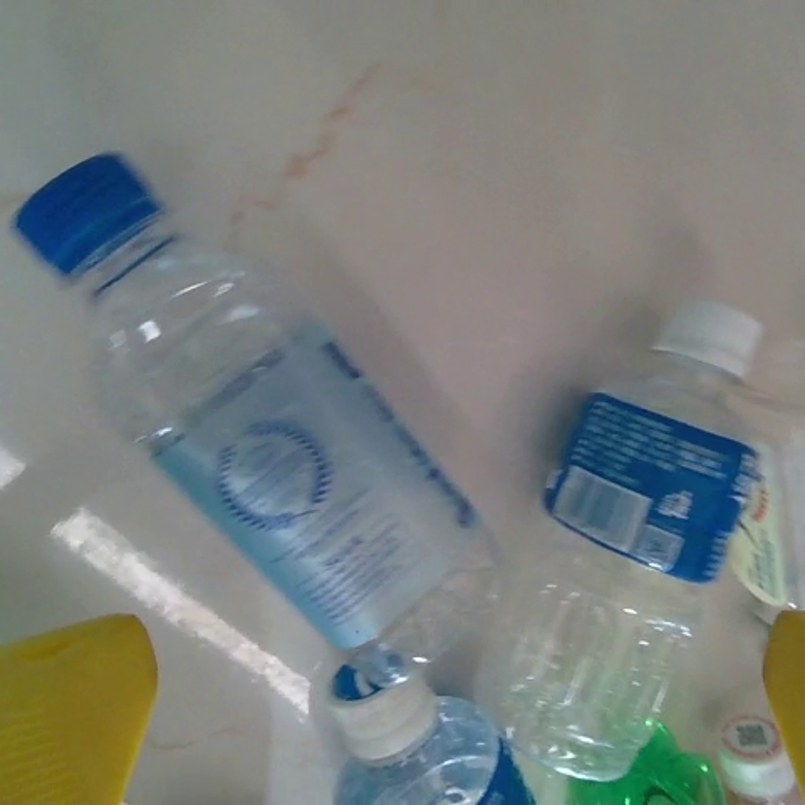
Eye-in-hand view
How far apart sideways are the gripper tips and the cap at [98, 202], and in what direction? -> left: 85 mm
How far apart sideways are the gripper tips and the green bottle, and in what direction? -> right: 82 mm
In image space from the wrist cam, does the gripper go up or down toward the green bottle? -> down
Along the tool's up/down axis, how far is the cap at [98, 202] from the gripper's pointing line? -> up: 47 mm
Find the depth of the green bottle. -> roughly 248 mm
